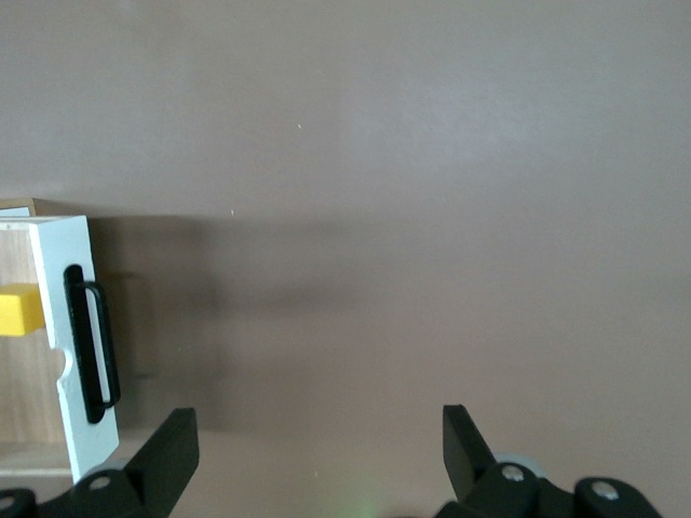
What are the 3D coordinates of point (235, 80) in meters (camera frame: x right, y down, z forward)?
(-0.151, -0.243, 0.560)

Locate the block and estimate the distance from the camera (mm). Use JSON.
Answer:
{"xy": [19, 310], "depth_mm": 478}

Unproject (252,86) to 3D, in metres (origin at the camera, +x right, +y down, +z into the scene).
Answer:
(-0.129, -0.234, 0.560)

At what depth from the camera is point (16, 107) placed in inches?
23.59

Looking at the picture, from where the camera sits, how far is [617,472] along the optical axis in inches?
24.71

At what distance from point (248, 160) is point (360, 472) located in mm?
517

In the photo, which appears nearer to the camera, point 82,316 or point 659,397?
point 82,316

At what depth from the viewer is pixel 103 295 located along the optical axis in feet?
1.62

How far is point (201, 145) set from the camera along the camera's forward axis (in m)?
0.58

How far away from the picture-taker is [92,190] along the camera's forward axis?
615mm

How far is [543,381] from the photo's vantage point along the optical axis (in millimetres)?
609

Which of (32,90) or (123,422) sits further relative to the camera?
(123,422)

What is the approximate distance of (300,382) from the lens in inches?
25.60

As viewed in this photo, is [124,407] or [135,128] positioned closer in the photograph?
[135,128]

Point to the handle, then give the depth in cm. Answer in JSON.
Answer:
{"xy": [93, 345], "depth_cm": 50.8}

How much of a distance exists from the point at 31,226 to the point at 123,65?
0.884ft

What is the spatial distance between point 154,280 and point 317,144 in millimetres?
324

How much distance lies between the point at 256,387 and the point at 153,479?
0.57 metres

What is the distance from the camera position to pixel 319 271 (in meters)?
0.61
